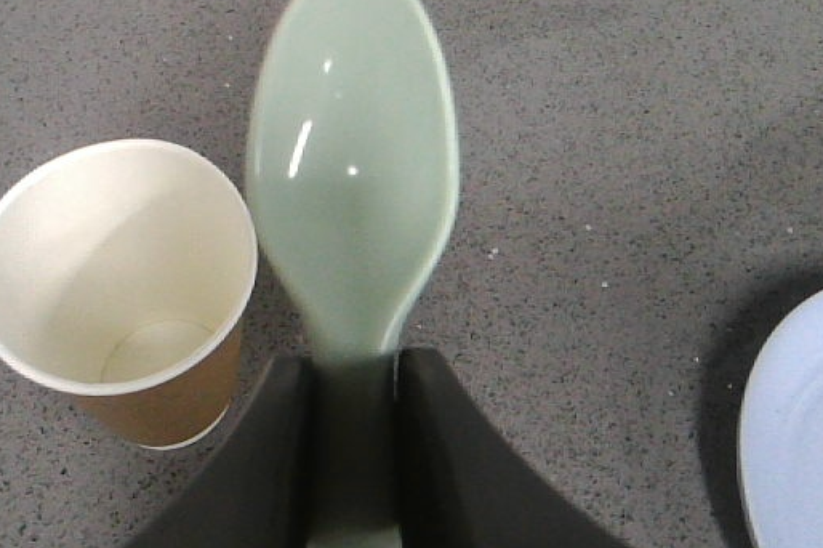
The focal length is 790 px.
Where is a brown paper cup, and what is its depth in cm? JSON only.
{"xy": [112, 266], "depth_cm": 29.5}
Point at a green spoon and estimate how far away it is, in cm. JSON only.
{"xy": [351, 162], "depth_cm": 13.1}
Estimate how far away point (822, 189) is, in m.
0.42
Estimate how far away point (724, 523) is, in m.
0.33
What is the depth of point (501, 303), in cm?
38.1
